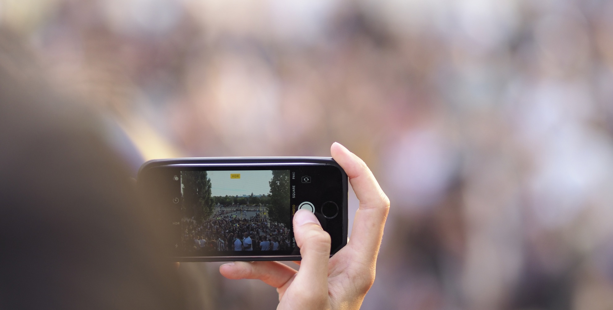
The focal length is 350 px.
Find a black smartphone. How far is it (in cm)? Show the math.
Position in the image: (242, 205)
Opposite edges: (148, 207), (345, 201)
Span in pixels = √((345 - 148)² + (207 - 201)²) = 197 px
True span ≈ 13.4 cm
Depth = focal length · true span / span in pixels = 350 · 13.4 / 197 = 23.8 cm
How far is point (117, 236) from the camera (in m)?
0.30
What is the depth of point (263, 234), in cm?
24.2
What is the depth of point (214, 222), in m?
0.24
